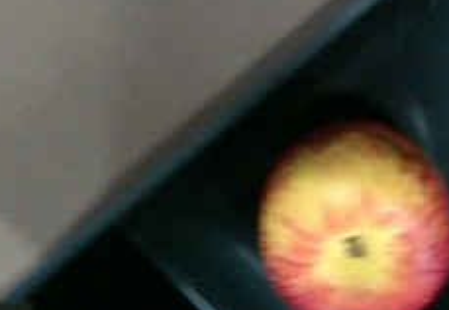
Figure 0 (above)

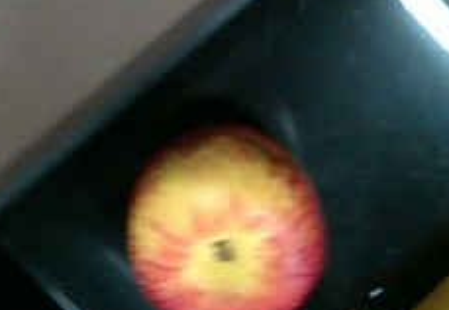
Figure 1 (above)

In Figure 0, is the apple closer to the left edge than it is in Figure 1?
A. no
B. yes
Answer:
A. no
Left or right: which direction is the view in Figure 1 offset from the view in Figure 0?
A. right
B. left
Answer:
A. right
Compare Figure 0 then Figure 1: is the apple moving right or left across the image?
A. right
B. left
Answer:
B. left
